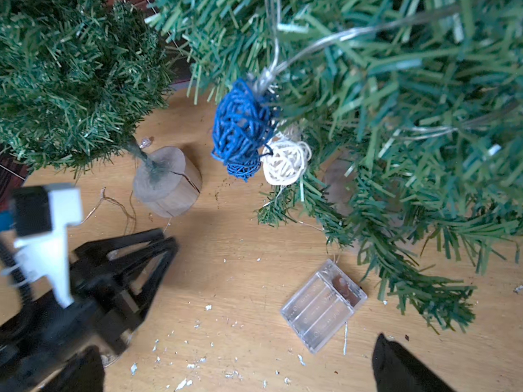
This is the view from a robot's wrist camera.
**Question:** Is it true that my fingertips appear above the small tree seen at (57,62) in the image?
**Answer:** No.

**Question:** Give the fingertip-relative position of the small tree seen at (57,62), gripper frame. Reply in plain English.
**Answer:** Looks like 17.6cm to the left, 7.4cm up and 23.7cm forward.

